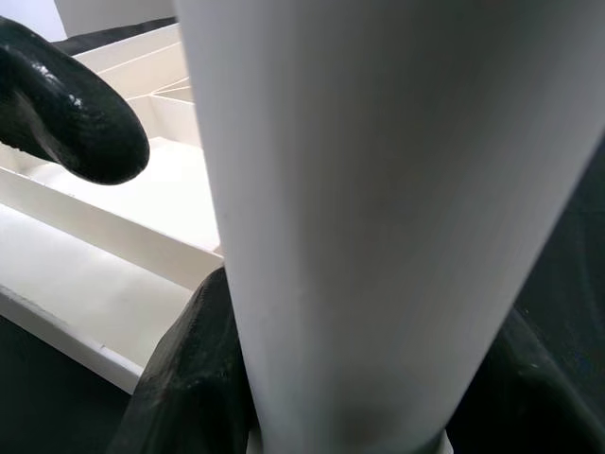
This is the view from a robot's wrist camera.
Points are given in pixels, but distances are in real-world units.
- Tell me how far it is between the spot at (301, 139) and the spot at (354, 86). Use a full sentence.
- The Euclidean distance from the spot at (301, 139) to the spot at (354, 86) measures 0.9 centimeters.
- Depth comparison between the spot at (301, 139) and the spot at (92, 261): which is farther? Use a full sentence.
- Comparing the spot at (92, 261) and the spot at (301, 139), the more distant object is the spot at (92, 261).
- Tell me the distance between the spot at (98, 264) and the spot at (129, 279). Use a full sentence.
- The distance separating the spot at (98, 264) and the spot at (129, 279) is roughly 2.4 centimeters.
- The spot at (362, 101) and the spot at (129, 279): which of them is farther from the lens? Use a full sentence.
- For the spot at (362, 101) versus the spot at (129, 279), the deeper object is the spot at (129, 279).
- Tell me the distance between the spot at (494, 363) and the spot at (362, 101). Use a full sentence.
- The spot at (494, 363) and the spot at (362, 101) are 4.4 centimeters apart.
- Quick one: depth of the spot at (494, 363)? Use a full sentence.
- From the look of it, the spot at (494, 363) is 5.8 centimeters from the camera.
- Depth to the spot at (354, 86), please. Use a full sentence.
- Looking through the camera, the spot at (354, 86) is about 4.2 centimeters away.
